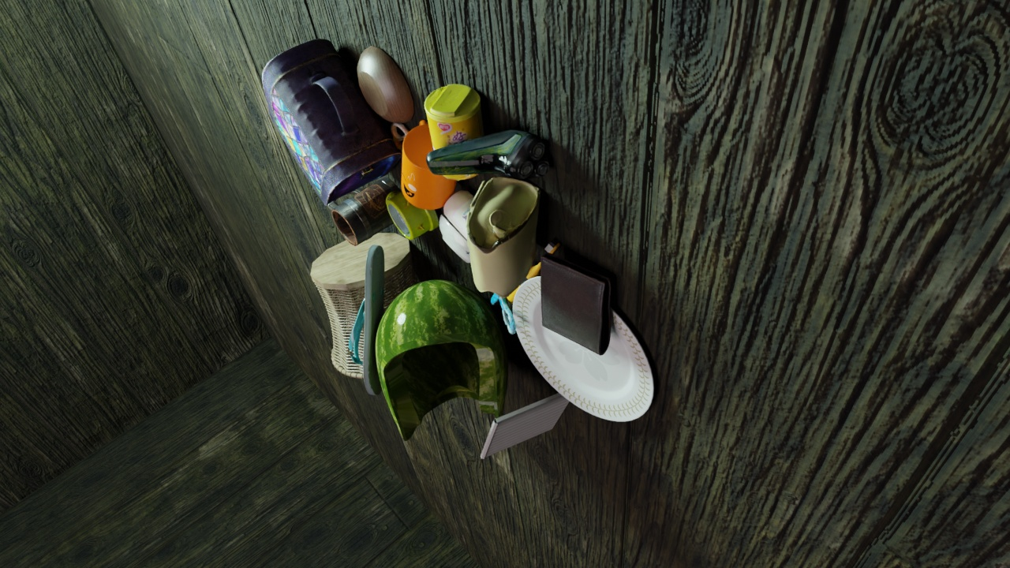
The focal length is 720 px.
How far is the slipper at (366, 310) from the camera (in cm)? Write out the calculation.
Edges: (372, 245), (368, 393)
Actual size parallel to the image plane ≈ 24.9 cm
Size in the image = √((372 − 368)² + (393 − 245)²) = 148 px
Distance = focal length × actual size / size in the image = 720 × 24.9 / 148 = 121.1 cm
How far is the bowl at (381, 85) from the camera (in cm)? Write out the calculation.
Edges: (366, 48), (404, 123)
Actual size parallel to the image plane ≈ 12.1 cm
Size in the image = √((404 − 366)² + (123 − 48)²) = 84 px
Distance = focal length × actual size / size in the image = 720 × 12.1 / 84 = 103.7 cm
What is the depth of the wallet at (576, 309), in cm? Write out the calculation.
Edges: (546, 253), (603, 353)
Actual size parallel to the image plane ≈ 14.7 cm
Size in the image = √((603 − 546)² + (353 − 253)²) = 115 px
Distance = focal length × actual size / size in the image = 720 × 14.7 / 115 = 92.0 cm
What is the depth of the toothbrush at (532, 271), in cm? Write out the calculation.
Edges: (557, 241), (509, 303)
Actual size parallel to the image plane ≈ 10.9 cm
Size in the image = √((557 − 509)² + (303 − 241)²) = 78 px
Distance = focal length × actual size / size in the image = 720 × 10.9 / 78 = 100.6 cm
